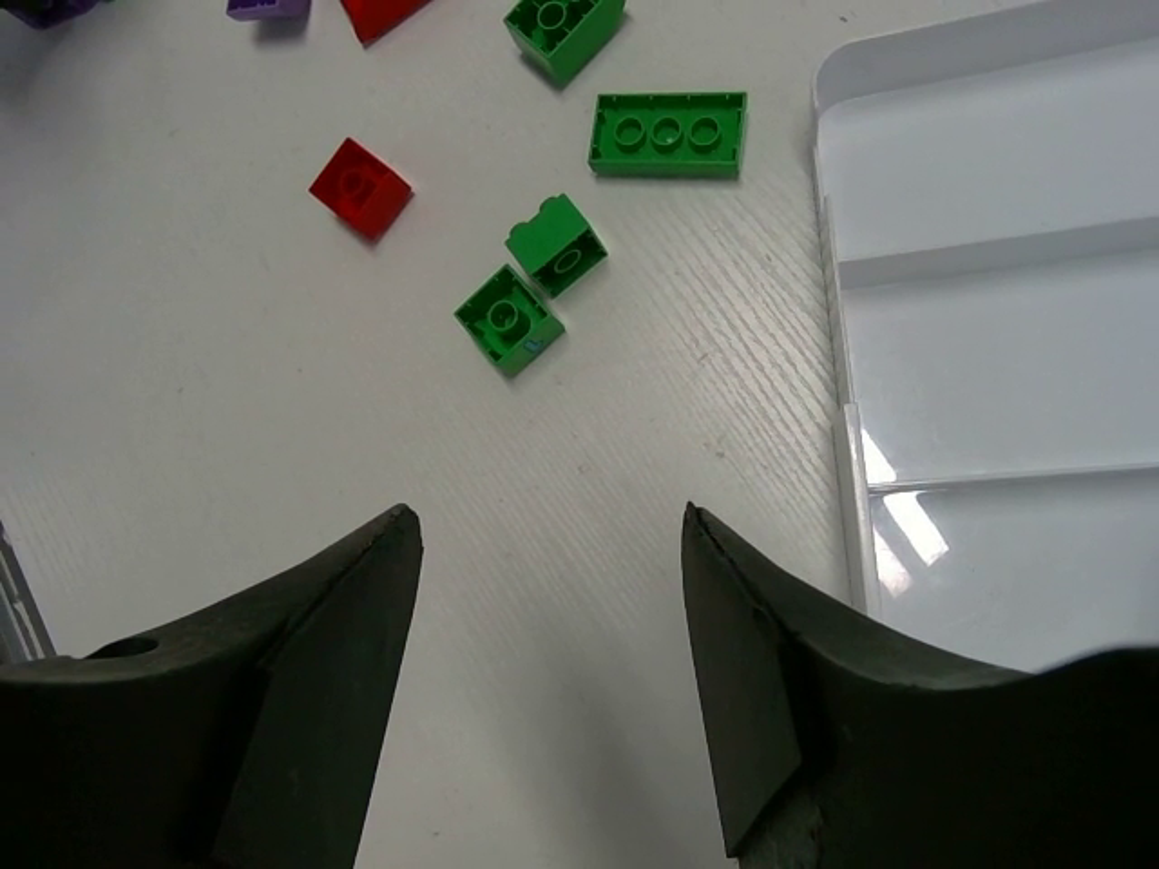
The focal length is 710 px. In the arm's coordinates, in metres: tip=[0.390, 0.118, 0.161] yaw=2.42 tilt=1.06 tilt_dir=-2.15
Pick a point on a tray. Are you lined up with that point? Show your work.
Tray: pixel (1015, 344)
Where the gripper would land if lowered straight down: (653, 539)
Gap right in the image ≈ 0.136 m
Gap up in the image ≈ 0.071 m
Image right, in the arm's axes = (cos(yaw), sin(yaw)) = (cos(2.42), sin(2.42)) = (-0.751, 0.661)
Image up, in the arm's axes = (-sin(yaw), cos(yaw)) = (-0.661, -0.751)
Move = gap right × image right + gap up × image up = 0.136 × (-0.751, 0.661) + 0.071 × (-0.661, -0.751) = (-0.149, 0.037) m
New position = tip + move = (0.390, 0.118) + (-0.149, 0.037) = (0.241, 0.155) m
Distance to move = √((-0.149)² + 0.037²) = 0.154 m
Lined up (within 0.02 m)? 0.154 ≥ 0.02, so no
